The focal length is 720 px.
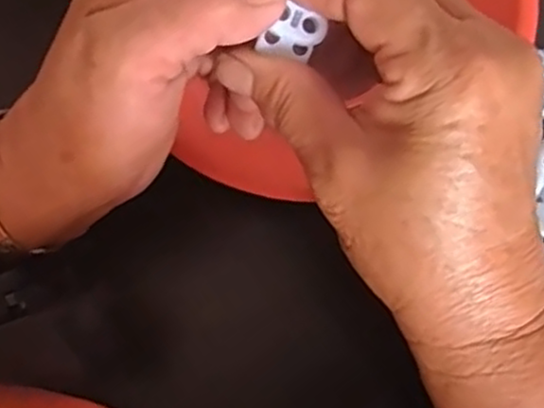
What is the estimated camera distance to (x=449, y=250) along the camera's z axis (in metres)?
0.204

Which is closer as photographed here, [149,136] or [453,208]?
[453,208]

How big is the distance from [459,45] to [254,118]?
93 millimetres

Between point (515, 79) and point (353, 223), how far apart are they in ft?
0.202

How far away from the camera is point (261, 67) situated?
0.232 metres

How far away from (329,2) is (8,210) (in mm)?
125

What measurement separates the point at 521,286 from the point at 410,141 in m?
0.056

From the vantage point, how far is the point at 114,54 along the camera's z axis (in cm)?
20.5

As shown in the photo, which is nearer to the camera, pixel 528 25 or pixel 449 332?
pixel 449 332

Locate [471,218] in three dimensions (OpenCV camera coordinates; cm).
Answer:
(5.6, 0.4, 20.1)

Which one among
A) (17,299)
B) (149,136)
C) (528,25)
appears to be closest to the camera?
(149,136)

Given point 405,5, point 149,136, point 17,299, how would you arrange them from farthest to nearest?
1. point 17,299
2. point 149,136
3. point 405,5

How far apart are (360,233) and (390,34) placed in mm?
59

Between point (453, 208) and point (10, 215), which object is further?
point (10, 215)

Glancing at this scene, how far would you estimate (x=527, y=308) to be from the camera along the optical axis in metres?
0.214

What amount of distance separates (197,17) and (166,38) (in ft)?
0.037

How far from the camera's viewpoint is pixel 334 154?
0.212 meters

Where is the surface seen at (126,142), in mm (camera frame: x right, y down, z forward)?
(-45, -19, 219)

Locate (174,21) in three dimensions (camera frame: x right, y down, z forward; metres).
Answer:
(-0.029, -0.053, 0.208)

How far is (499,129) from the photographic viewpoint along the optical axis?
197mm

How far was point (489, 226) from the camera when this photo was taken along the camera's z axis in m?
0.203

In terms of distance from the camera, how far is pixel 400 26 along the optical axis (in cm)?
19.7

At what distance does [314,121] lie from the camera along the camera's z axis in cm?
22.1
